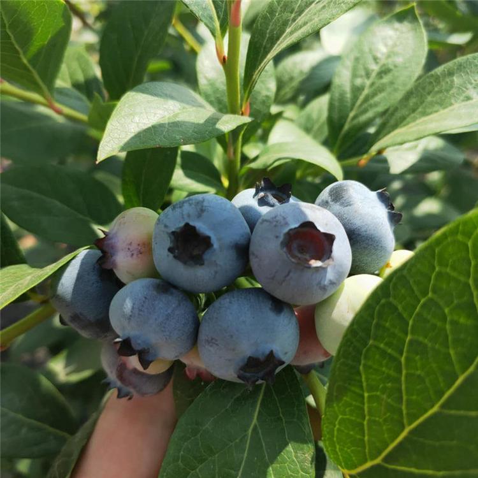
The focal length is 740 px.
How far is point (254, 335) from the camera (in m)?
0.12
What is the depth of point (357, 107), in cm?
19.4
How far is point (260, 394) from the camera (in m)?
0.15
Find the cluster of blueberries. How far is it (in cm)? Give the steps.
Pixel: (214, 287)
Endpoints: (61, 320), (408, 252)
Span in pixels = √((408 - 61)² + (320 - 252)²) = 354 px
Real span ≈ 6.2 cm
Depth = focal length · real span / span in pixels = 740 · 6.2 / 354 = 13.0 cm
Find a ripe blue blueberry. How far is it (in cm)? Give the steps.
Pixel: (300, 252)
Endpoints: (267, 213), (332, 292)
Span in pixels = √((332 - 267)² + (292 - 213)²) = 102 px
Real span ≈ 1.7 cm
Depth = focal length · real span / span in pixels = 740 · 1.7 / 102 = 12.3 cm
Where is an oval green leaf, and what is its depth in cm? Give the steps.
Pixel: (163, 120)
Endpoints: (107, 126), (250, 118)
Span in pixels = √((250 - 107)² + (126 - 118)²) = 143 px
Real span ≈ 2.5 cm
Depth = focal length · real span / span in pixels = 740 · 2.5 / 143 = 12.9 cm
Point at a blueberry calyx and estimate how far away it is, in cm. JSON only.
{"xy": [308, 245], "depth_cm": 12.2}
